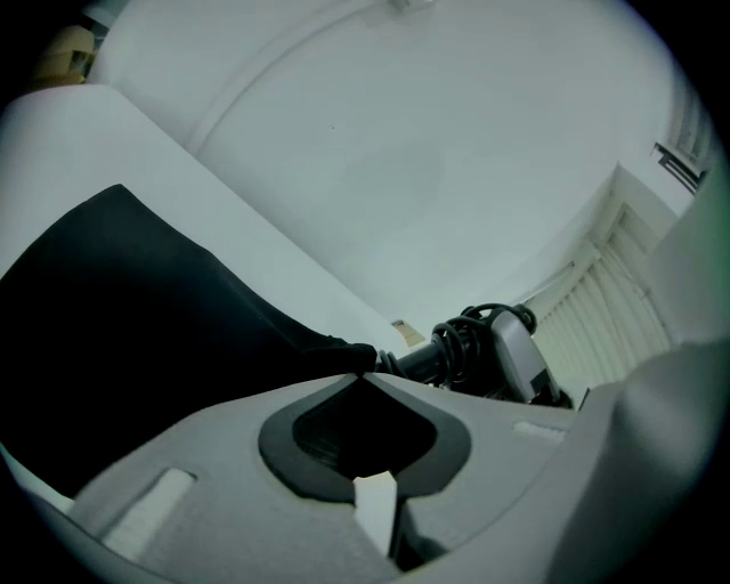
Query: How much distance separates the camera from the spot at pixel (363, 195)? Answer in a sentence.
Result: Looking through the camera, the spot at pixel (363, 195) is about 0.382 m away.
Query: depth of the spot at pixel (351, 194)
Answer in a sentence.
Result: The camera sees the spot at pixel (351, 194) at a depth of 0.374 m.
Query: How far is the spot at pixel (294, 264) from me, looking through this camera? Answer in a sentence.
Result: In camera coordinates, the spot at pixel (294, 264) has a depth of 0.328 m.
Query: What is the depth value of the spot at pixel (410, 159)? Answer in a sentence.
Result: The distance from the camera to the spot at pixel (410, 159) is 0.327 m.
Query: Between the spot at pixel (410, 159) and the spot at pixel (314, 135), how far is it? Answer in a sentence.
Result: The Euclidean distance from the spot at pixel (314, 135) to the spot at pixel (410, 159) measures 0.212 m.
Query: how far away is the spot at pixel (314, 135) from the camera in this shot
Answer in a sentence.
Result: The photo places the spot at pixel (314, 135) at a depth of 0.257 m.
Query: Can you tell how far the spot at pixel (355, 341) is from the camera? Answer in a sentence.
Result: Measured from the camera, the spot at pixel (355, 341) is 0.378 m away.
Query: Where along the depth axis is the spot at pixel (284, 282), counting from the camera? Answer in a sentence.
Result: The spot at pixel (284, 282) has a depth from the camera of 0.280 m.
